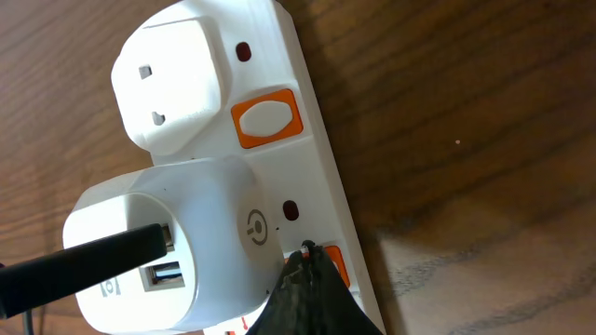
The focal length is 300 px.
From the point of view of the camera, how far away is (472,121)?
9.7cm

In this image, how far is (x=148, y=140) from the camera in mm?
114

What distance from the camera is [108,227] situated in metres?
0.08

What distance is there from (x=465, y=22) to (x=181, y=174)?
3.84 inches

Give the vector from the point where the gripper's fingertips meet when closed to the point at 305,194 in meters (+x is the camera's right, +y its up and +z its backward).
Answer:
(0.004, 0.026, -0.005)

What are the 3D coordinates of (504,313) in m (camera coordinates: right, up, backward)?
(0.070, -0.049, -0.100)

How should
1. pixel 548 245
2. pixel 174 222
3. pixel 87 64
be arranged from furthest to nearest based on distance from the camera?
pixel 87 64
pixel 548 245
pixel 174 222

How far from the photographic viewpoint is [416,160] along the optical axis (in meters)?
0.10

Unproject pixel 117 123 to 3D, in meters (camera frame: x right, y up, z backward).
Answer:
(-0.095, 0.023, -0.161)

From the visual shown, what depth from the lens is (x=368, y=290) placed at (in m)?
0.11

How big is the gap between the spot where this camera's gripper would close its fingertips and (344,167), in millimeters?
44

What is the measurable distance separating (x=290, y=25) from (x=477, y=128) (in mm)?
73

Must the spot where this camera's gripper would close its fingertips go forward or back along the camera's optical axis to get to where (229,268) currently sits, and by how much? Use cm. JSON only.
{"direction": "back", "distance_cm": 2.3}

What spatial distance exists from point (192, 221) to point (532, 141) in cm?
10.1

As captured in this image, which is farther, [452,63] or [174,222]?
[452,63]

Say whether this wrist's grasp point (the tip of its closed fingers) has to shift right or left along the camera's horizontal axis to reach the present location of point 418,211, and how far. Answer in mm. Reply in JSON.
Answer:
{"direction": "right", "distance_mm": 44}

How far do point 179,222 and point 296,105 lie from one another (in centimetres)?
5.2

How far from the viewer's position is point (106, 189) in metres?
0.09

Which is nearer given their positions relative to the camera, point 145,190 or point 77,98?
point 145,190

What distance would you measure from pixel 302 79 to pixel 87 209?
78 millimetres

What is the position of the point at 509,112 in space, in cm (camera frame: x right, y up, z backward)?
(6.7, 1.7, -9.3)

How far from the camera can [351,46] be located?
0.11 m

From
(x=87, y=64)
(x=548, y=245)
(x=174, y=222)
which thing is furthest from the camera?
(x=87, y=64)

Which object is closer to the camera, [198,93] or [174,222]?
[174,222]

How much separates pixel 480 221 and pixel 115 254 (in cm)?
10.6

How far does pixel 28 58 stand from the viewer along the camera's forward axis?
18.5 cm

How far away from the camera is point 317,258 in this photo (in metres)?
0.09
